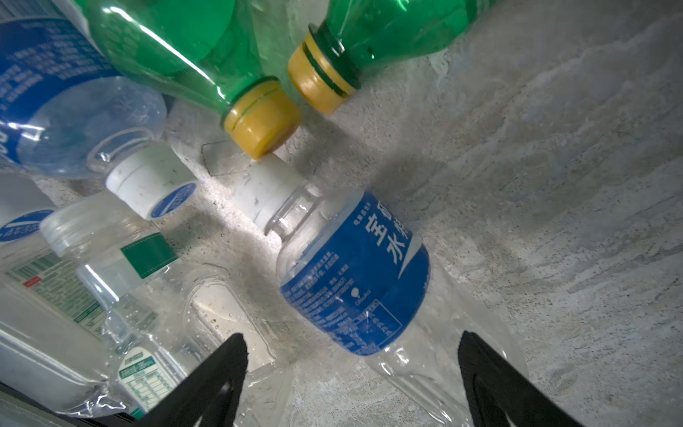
Operator: Would a person facing the camera need to reach to their right to get the green bottles at (176, 47)?
Robot: yes
Operator: Numbering them 1 and 2 from the left in this photo, which gets number 1, the blue-label bottle at (354, 280) or the green bottles at (176, 47)?
Robot: the green bottles
Operator: Suppose the photo is turned upside down. Does the blue-label bottle at (354, 280) end up nearer the bottom than the yellow cap at (261, 118)?
Robot: no
